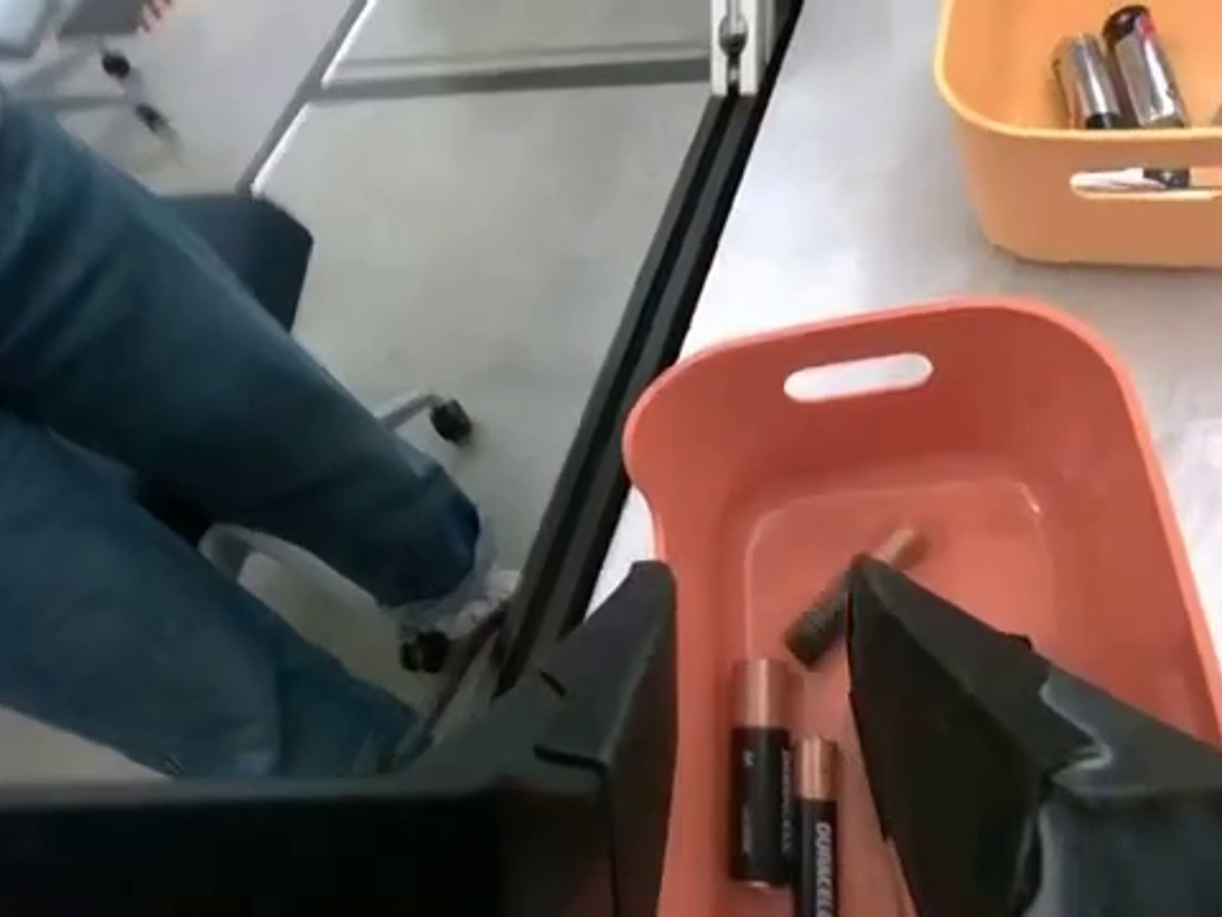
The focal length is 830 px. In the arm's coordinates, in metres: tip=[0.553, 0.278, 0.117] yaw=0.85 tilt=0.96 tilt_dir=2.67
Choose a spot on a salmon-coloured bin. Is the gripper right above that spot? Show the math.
Salmon-coloured bin: pixel (1085, 485)
Spot straight below the gripper: (896, 768)
Error right in the picture ≈ 0.052 m
Error up in the picture ≈ 0.050 m
Picture right, in the arm's axes = (cos(yaw), sin(yaw)) = (cos(0.85), sin(0.85)) = (0.660, 0.751)
Picture up, in the arm's axes = (-sin(yaw), cos(yaw)) = (-0.751, 0.660)
Move = error right × picture right + error up × picture up = 0.052 × (0.660, 0.751) + 0.050 × (-0.751, 0.660) = (-0.003, 0.072) m
Target = tip + move = (0.553, 0.278) + (-0.003, 0.072) = (0.550, 0.350) m
Distance to move = √((-0.003)² + 0.072²) = 0.072 m
Lined up (within 0.02 m)? 0.072 ≥ 0.02, so no
